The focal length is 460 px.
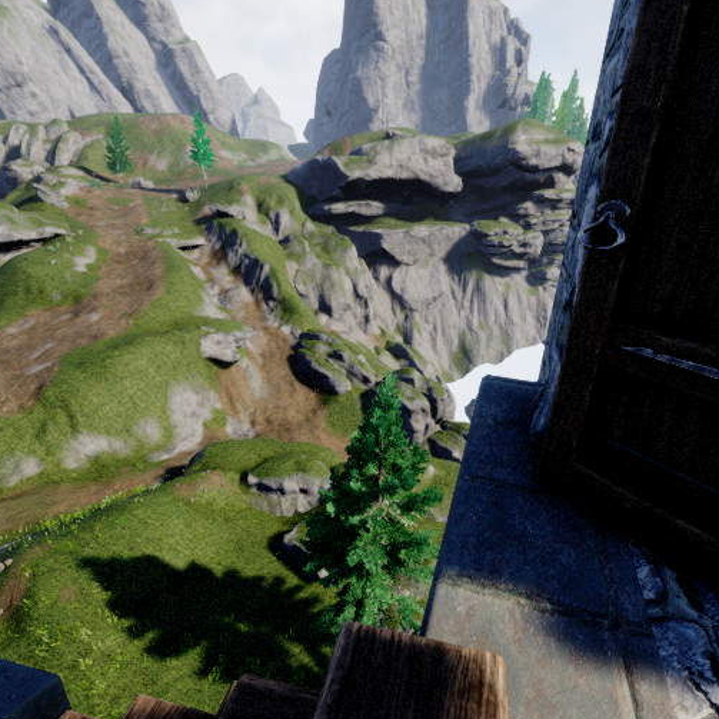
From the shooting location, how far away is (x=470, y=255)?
76749mm

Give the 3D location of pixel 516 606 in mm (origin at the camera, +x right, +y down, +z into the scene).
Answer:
(452, 708, 1275)

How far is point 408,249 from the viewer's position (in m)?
72.9

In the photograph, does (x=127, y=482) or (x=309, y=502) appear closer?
(x=309, y=502)

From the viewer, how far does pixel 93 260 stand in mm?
49685

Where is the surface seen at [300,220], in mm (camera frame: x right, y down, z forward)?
(-8637, -20705, 69396)

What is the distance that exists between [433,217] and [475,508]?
79.7m

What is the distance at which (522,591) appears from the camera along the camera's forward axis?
4.35 ft

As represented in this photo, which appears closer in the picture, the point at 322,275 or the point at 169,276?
the point at 169,276

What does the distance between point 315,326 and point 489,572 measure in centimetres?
4945

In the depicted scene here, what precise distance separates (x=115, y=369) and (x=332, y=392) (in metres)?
17.7

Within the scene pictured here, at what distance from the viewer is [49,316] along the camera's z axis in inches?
1623

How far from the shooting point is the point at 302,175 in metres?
74.9

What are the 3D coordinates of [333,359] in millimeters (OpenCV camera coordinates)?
(-2429, 21, 44693)

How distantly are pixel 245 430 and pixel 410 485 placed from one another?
27.4m

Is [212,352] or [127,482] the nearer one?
[127,482]

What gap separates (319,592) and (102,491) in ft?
53.4

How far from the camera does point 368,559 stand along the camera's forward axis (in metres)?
14.4

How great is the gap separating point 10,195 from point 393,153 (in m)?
53.8

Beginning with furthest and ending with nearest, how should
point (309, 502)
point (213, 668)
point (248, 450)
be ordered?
1. point (248, 450)
2. point (309, 502)
3. point (213, 668)

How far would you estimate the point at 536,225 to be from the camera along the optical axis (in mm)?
76942

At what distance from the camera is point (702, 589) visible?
1.35 m

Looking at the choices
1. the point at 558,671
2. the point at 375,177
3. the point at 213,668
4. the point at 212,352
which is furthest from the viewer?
the point at 375,177
